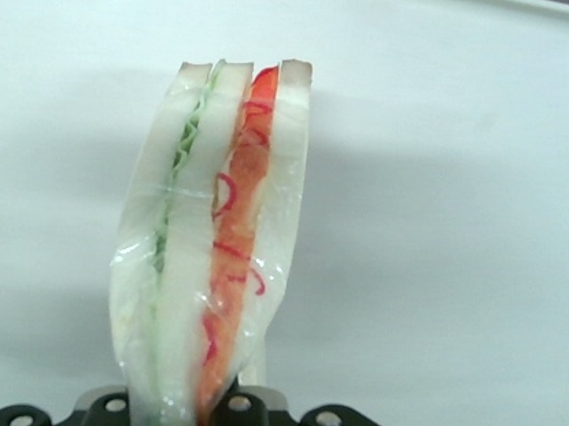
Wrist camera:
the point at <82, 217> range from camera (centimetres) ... 24.4
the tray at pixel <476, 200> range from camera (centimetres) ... 27.6
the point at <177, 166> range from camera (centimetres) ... 12.8
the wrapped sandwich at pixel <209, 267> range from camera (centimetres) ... 12.2
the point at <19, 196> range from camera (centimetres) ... 23.7
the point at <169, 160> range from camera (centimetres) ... 12.9
